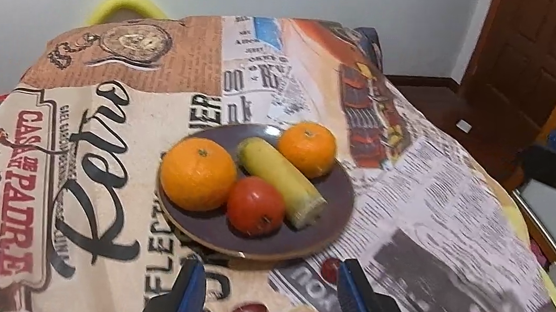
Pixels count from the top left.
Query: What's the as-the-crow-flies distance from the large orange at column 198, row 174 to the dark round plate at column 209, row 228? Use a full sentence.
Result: A string stretched from the large orange at column 198, row 174 to the dark round plate at column 209, row 228 would measure 4.8 centimetres.
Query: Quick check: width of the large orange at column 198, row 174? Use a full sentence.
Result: Side to side, the width of the large orange at column 198, row 174 is about 6.3 centimetres.
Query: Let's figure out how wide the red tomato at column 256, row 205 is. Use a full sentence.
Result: The span of the red tomato at column 256, row 205 from edge to edge is 4.8 centimetres.
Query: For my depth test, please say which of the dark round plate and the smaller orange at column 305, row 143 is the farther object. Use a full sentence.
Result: Of the pair the dark round plate and the smaller orange at column 305, row 143, the one farther out is the smaller orange.
